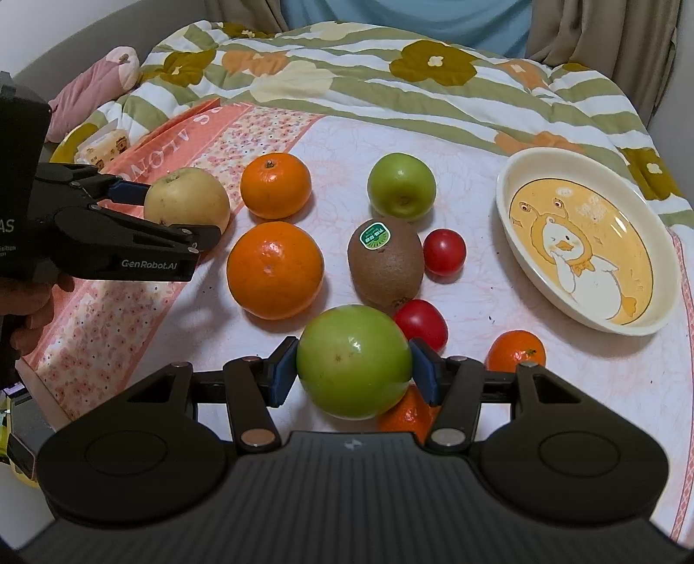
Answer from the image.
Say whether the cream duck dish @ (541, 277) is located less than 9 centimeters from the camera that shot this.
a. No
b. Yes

a

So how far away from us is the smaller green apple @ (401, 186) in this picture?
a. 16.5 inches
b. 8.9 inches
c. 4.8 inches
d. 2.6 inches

b

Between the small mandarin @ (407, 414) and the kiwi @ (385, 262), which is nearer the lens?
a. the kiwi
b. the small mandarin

b

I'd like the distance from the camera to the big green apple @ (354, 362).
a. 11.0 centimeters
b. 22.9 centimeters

a

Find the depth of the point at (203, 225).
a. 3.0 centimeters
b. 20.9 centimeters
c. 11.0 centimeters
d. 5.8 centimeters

b

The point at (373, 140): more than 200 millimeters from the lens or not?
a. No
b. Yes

b

